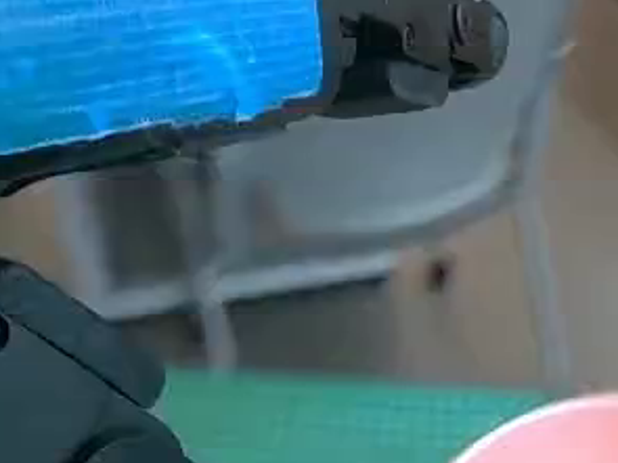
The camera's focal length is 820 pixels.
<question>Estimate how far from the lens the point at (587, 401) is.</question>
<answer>About 13.0 inches.</answer>
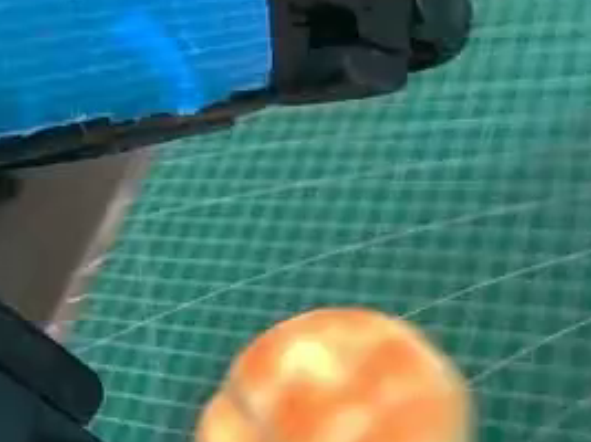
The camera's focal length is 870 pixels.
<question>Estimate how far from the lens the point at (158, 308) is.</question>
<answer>About 12.9 inches.</answer>
